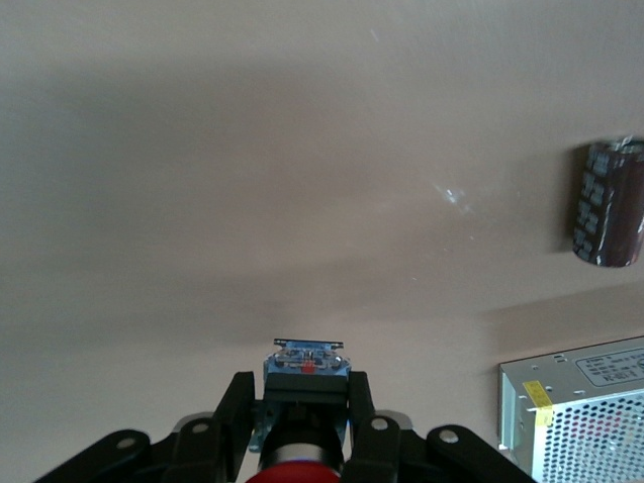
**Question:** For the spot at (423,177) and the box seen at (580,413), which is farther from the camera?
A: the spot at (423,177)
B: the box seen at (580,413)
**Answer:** B: the box seen at (580,413)

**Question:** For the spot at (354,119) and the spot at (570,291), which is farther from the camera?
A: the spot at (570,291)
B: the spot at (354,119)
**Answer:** A: the spot at (570,291)

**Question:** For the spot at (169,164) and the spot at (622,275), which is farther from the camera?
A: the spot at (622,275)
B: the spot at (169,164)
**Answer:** A: the spot at (622,275)

